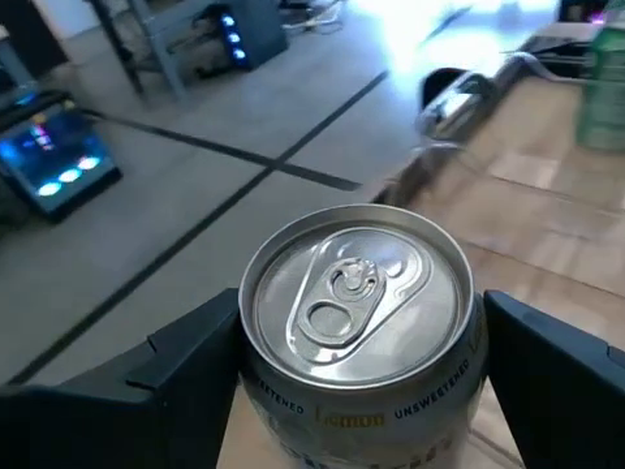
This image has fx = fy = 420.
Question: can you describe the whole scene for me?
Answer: a black gripper is holding a sealed drink can with a silver lid over a light wooden surface. behind it is a grey floor with dark lines, and on the left there are dark computer-like boxes with glowing blue lights. a blurry green object sits near the right edge.

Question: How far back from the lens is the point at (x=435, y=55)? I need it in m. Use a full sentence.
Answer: Looking through the camera, the point at (x=435, y=55) is about 2.76 m away.

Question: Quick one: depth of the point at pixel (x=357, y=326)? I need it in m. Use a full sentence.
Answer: The distance between the camera and the point at pixel (x=357, y=326) comes out to 0.09 m.

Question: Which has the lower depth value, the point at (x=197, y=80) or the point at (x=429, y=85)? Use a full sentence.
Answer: Of the point at (x=197, y=80) and the point at (x=429, y=85), nearest the camera position is the point at (x=429, y=85).

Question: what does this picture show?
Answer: a silver-topped drink can is held between two black gripper fingers above a light wooden surface, with a blurry room behind it.

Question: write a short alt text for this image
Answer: a robot gripper holding an unopened can labelled lemon and unsweetened.

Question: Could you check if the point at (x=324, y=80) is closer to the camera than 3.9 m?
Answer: Yes

